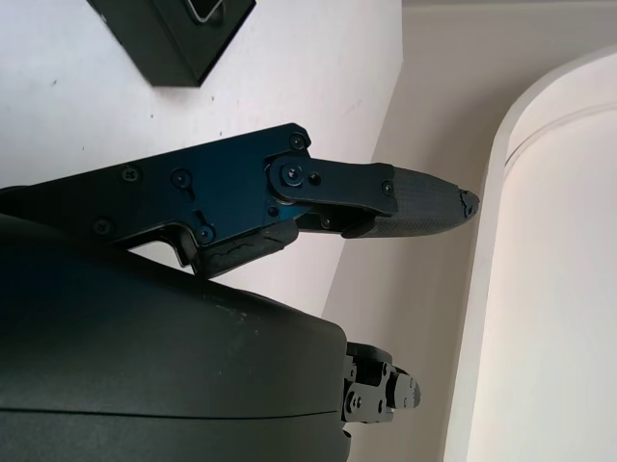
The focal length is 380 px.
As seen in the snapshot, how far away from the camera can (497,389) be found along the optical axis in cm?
59.2

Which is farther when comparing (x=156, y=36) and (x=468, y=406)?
(x=468, y=406)

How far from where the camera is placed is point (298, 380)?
8.0 cm

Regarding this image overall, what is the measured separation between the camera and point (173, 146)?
0.835 feet

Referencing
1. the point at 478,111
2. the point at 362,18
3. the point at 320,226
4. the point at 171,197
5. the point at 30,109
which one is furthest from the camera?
the point at 478,111

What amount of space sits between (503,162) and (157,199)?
678 mm

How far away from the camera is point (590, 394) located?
560mm

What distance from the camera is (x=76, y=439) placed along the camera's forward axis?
1.92 inches

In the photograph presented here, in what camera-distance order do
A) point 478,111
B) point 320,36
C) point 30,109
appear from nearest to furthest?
point 30,109, point 320,36, point 478,111

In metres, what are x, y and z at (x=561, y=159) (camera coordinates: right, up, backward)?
(0.479, 0.143, -0.734)

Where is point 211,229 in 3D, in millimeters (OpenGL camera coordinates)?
(-22, 1, -81)

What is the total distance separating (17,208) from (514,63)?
1.018 meters

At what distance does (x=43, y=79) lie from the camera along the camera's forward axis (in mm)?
171

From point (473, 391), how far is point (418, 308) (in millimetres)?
193

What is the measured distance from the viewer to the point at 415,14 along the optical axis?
3.259 feet

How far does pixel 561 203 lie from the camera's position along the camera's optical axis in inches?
27.43

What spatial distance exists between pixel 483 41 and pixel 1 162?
3.324 feet

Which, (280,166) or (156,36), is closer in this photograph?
(280,166)

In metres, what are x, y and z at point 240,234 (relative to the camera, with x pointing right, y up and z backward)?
(-0.017, 0.000, -0.084)

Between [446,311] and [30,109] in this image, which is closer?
[30,109]

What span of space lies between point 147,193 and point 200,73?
0.159 m

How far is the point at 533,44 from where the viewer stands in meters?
0.869

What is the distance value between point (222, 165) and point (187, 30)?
0.150m
